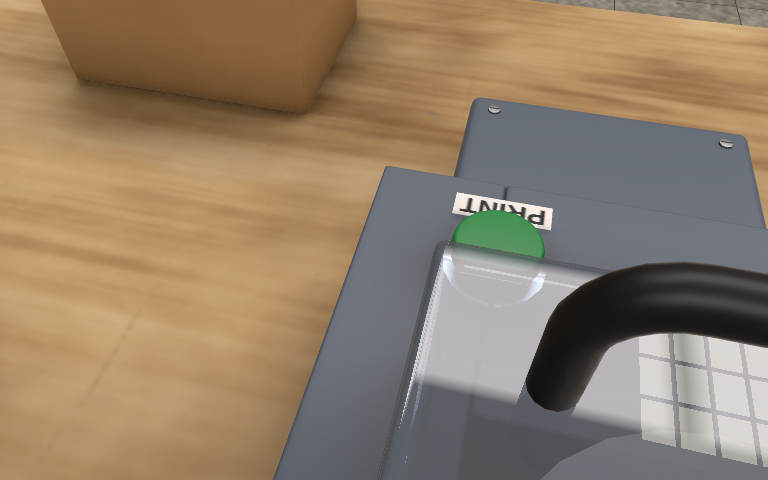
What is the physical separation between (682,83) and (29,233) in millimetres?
373

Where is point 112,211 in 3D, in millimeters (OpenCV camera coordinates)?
(-135, -14, 299)

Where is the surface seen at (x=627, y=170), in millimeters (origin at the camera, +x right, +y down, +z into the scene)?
(99, -28, 244)

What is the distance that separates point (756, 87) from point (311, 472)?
1.217ft

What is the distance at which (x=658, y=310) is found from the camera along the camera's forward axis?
65 millimetres

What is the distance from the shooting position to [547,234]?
0.16m

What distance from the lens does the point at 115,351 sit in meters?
0.25

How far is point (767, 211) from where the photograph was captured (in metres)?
0.30

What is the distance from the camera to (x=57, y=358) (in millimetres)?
246

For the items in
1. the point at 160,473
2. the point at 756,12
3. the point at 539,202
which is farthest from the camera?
the point at 756,12

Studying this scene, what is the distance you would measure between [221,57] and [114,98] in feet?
0.26

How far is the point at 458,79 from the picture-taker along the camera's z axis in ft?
1.21

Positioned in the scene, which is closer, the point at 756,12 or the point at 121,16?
the point at 121,16

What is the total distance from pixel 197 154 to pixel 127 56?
7.8cm

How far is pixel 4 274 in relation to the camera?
0.27 m

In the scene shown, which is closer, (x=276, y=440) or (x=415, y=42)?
(x=276, y=440)

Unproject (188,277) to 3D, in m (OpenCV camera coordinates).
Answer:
(-0.089, 0.017, 0.272)

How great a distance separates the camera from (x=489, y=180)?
0.24 metres

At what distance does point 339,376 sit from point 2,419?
0.17 m

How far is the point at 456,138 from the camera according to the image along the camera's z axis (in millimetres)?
334

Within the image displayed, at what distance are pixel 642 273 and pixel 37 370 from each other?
248 mm

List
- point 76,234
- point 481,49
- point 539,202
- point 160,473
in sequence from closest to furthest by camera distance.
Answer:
point 539,202, point 160,473, point 76,234, point 481,49
